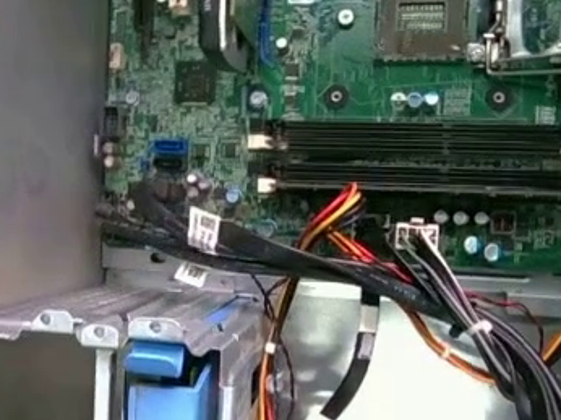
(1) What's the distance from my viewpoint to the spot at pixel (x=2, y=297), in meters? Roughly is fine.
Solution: About 0.24m.
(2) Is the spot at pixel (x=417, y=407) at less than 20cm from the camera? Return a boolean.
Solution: False
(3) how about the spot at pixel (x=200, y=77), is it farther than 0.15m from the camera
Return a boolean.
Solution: True
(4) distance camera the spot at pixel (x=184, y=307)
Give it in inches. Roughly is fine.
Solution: About 10in.
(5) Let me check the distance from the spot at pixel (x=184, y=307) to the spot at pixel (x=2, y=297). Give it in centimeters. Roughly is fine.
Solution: About 7cm.
